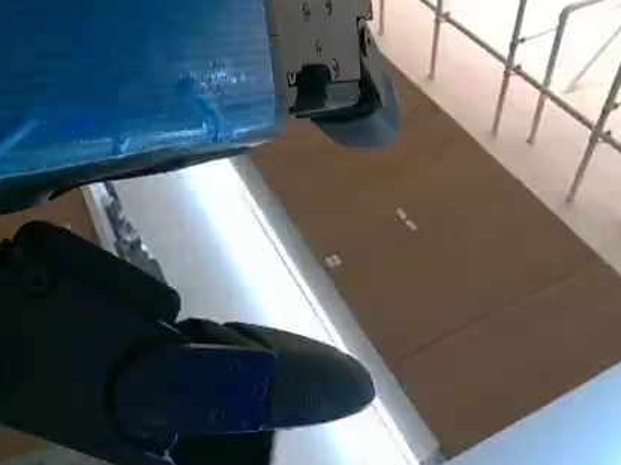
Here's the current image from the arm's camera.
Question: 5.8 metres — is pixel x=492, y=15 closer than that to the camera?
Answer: Yep.

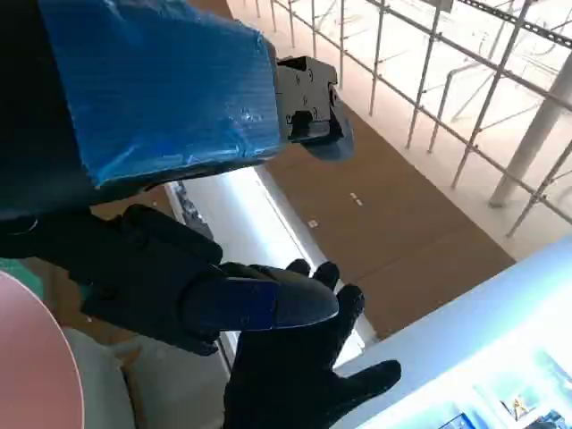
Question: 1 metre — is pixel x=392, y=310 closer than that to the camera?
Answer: Nope.

